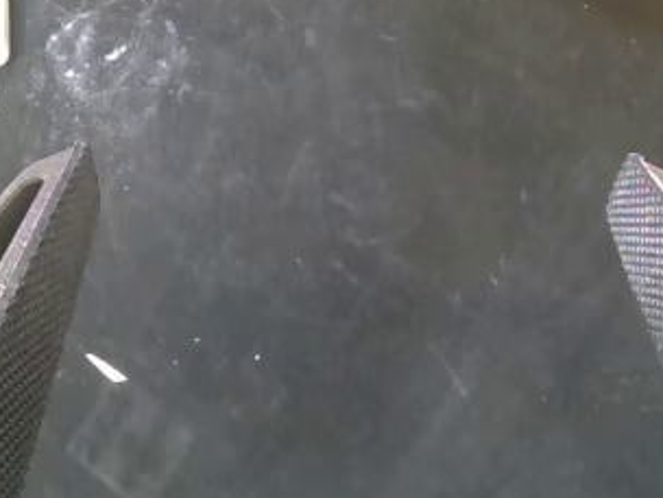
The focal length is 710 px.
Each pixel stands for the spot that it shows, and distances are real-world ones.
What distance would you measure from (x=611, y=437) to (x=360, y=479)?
3.99 inches

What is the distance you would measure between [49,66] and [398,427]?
0.24 m

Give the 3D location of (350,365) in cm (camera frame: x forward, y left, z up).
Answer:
(30.6, -0.7, -4.9)

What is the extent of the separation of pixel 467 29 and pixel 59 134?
197 millimetres

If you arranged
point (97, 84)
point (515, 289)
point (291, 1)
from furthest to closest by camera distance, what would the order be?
point (97, 84), point (291, 1), point (515, 289)

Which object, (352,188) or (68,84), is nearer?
(352,188)

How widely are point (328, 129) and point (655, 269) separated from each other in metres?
0.21

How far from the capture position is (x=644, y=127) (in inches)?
11.04

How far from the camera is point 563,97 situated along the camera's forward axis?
0.29 meters

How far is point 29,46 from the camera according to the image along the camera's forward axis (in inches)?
13.45

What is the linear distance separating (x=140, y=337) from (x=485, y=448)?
0.16m

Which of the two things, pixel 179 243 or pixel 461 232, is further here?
pixel 179 243

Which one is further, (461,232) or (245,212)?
(245,212)

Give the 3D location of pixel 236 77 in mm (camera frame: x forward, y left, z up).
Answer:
(318, 43, 78)

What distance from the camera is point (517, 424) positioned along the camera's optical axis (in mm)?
290

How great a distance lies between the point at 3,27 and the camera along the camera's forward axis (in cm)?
34.1

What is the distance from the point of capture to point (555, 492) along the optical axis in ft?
0.94

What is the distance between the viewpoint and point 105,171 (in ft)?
1.09

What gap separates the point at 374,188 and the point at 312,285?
1.94 inches

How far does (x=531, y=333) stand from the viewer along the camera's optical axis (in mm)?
289

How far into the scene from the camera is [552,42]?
0.29m

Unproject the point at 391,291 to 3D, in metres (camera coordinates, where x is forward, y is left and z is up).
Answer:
(0.302, -0.025, -0.018)

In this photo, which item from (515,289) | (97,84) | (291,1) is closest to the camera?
(515,289)
